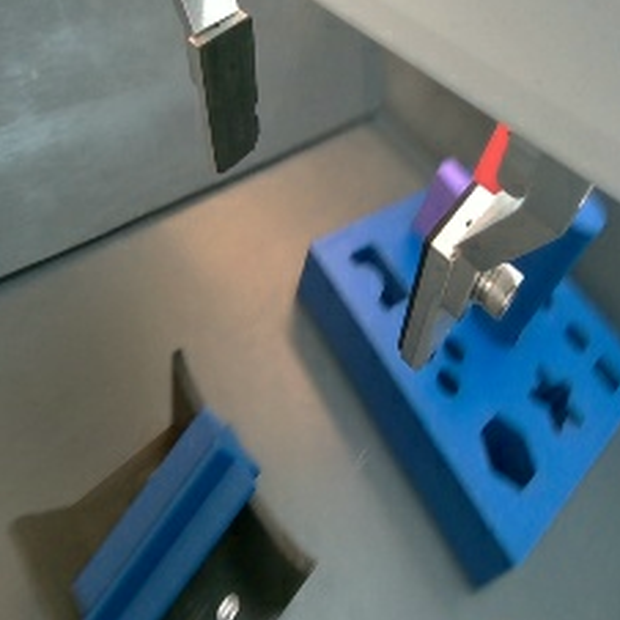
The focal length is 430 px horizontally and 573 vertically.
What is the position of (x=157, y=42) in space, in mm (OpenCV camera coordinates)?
(-141, -186, 390)

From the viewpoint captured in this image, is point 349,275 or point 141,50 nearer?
point 349,275

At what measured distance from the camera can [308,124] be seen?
513 millimetres

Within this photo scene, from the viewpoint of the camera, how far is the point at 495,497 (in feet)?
0.95

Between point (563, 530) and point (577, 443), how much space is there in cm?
6.2

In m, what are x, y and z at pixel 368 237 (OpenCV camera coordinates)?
(0.052, -0.049, 0.385)

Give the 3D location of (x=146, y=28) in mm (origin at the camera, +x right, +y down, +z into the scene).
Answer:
(-148, -192, 383)

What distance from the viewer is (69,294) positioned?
1.093ft

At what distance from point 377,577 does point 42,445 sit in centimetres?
23.5

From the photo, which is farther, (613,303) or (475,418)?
(613,303)

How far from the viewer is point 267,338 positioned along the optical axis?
14.39 inches

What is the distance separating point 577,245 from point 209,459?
265 mm

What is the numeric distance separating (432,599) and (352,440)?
0.327 ft

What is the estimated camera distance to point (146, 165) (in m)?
0.39

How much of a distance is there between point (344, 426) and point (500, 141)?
235mm

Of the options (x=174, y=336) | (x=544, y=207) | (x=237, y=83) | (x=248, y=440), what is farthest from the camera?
(x=174, y=336)

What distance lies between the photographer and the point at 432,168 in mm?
561

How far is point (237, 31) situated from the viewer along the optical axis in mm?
142

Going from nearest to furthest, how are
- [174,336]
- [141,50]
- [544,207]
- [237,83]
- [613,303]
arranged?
[544,207] → [237,83] → [174,336] → [141,50] → [613,303]

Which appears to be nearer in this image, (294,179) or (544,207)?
(544,207)

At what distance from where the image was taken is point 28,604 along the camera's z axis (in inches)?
9.19

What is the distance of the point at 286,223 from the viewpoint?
0.44 meters

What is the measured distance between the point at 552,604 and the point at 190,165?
16.21 inches
